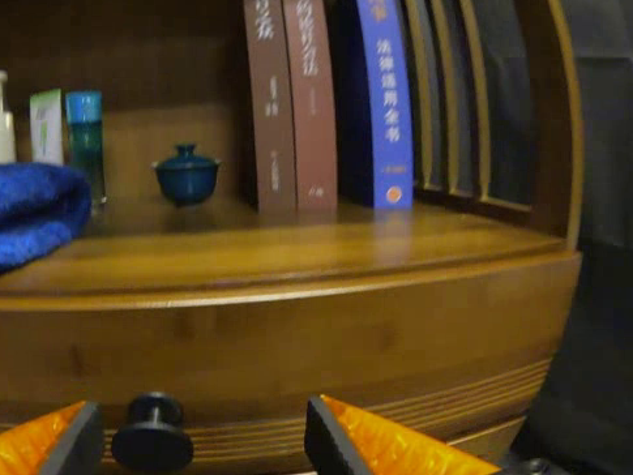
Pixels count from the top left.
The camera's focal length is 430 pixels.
The wooden cabinet @ (196,359) and the point at (28,9) are 21.7 inches apart.
The knob @ (152,435) and the point at (230,265) are 4.1 inches apart.
The point at (45,120) and the point at (419,399) are 17.3 inches apart.
